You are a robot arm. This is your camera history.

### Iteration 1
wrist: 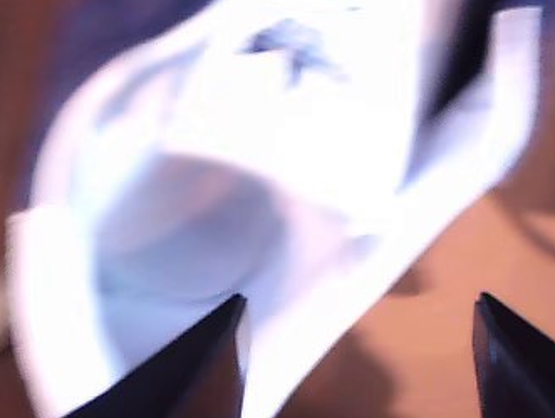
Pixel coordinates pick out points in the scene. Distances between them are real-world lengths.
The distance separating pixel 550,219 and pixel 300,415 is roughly 10.6 cm.

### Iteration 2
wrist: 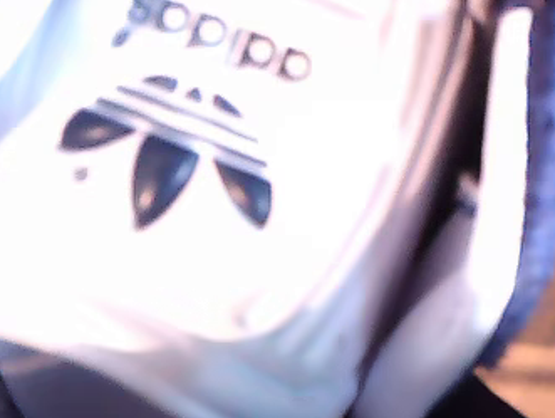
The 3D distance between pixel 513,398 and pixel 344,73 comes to 12.3 cm.
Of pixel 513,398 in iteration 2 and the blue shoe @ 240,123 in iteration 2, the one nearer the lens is the blue shoe @ 240,123 in iteration 2.
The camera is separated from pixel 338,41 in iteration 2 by 7.8 cm.
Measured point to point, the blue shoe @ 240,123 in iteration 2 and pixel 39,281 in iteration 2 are 2.5 cm apart.
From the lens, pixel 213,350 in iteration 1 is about 11.0 cm away.
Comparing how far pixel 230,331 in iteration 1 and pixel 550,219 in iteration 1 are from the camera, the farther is pixel 550,219 in iteration 1.
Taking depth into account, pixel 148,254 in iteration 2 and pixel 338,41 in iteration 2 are 2.9 cm apart.
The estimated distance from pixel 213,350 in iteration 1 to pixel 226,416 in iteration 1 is 1.3 cm.
